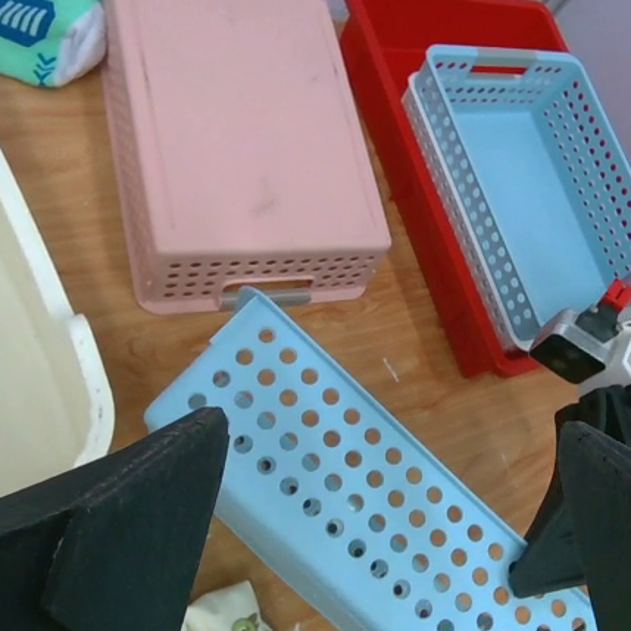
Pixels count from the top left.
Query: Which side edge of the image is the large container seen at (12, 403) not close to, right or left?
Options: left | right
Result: right
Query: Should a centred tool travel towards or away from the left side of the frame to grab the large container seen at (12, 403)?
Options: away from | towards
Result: towards
